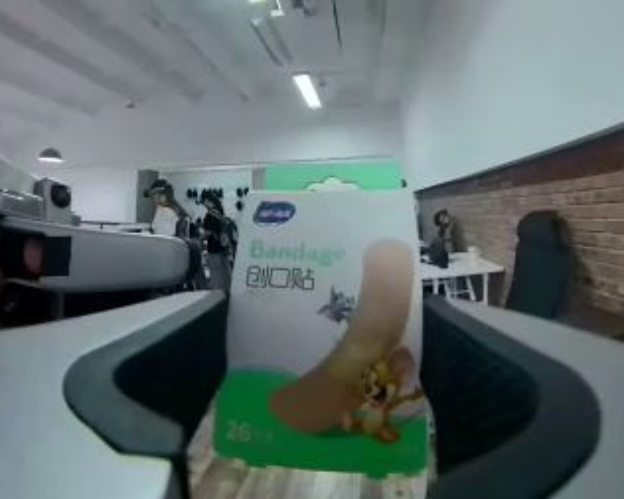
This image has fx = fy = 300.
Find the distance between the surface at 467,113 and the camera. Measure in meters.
It's about 1.709 m away.
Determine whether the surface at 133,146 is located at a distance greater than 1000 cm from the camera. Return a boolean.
False
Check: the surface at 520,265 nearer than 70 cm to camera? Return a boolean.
False
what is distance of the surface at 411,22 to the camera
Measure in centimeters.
The camera is 218.9 cm from the surface at 411,22.
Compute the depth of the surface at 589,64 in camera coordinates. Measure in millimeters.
Looks like 572 mm.
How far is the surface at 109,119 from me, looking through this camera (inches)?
It's 199.4 in away.
